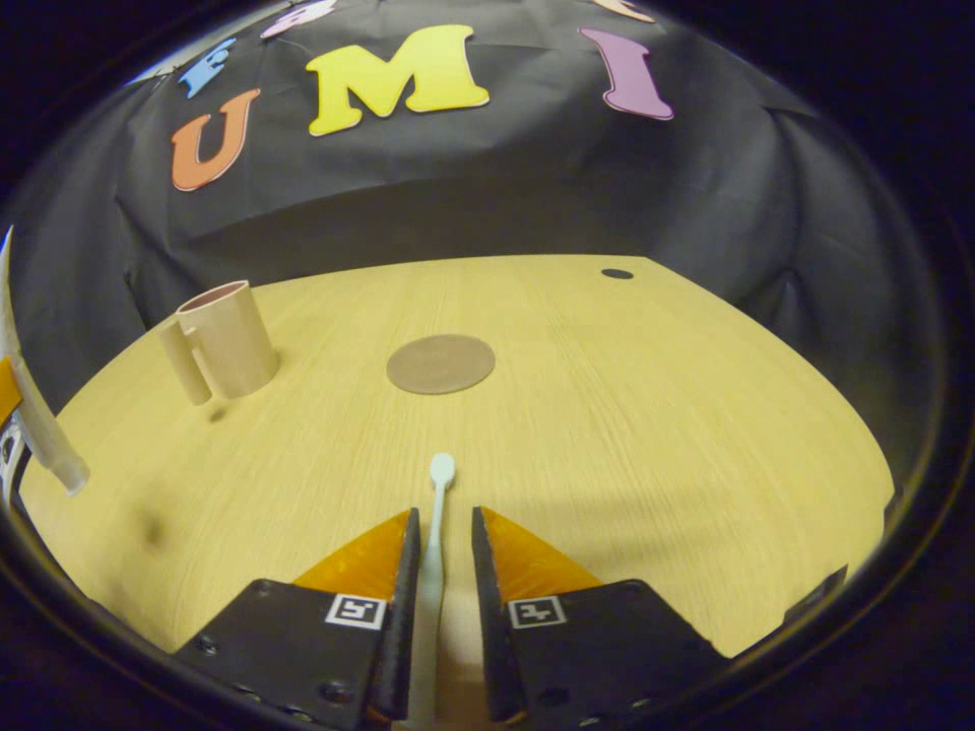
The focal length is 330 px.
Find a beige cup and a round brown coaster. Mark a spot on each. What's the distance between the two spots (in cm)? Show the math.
Beige cup: pixel (215, 341), depth ≈ 20.0 cm
Round brown coaster: pixel (441, 363), depth ≈ 26.0 cm
Offset across the image ≈ 17.3 cm
Depth offset = 26.0 − 20.0 = 6.0 cm
Straight-line distance = √(offset across the image² + depth offset²) = √(17.3² + 6.0²) = 18.3 cm
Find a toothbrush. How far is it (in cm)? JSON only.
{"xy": [441, 465], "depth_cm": 16.2}
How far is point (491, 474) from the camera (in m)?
0.161
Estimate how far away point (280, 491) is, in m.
0.155
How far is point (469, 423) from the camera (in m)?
0.197
